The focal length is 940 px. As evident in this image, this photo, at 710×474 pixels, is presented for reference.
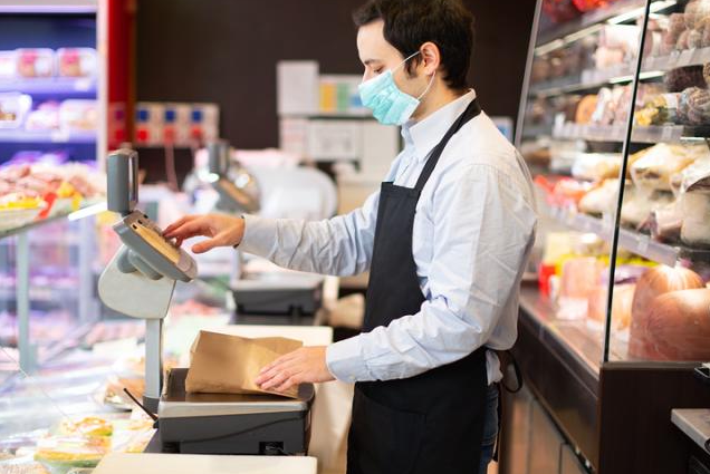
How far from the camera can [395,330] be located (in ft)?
6.54

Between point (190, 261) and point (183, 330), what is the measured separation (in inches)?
62.7

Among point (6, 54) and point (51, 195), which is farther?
point (6, 54)

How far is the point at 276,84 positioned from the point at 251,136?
0.44m

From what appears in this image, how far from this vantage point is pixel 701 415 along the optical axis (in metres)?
2.32

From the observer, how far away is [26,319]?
3.22m

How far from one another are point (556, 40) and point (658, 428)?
7.36 feet

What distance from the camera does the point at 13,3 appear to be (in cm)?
600

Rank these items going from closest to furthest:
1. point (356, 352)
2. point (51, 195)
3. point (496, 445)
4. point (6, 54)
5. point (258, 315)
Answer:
point (356, 352), point (496, 445), point (51, 195), point (258, 315), point (6, 54)

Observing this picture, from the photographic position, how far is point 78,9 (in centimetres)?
623

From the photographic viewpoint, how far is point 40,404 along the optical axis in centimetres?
237

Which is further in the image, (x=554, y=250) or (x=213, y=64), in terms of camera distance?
(x=213, y=64)

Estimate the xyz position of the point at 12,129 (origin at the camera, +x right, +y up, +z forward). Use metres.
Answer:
(-2.13, 0.67, 5.83)

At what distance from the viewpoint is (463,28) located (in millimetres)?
2137

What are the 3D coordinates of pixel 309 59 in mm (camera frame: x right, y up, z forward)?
(-343, 1347, 7135)

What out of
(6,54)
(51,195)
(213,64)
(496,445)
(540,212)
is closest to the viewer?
(496,445)

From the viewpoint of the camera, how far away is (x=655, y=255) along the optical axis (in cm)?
272

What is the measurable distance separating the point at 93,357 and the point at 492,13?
4.84 metres

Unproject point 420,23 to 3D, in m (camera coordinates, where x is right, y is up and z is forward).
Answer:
(0.15, 0.47, 2.10)

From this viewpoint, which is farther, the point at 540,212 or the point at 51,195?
the point at 540,212

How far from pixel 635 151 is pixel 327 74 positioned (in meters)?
4.20

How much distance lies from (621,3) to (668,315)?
1.32 metres

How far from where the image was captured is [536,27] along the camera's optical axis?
174 inches
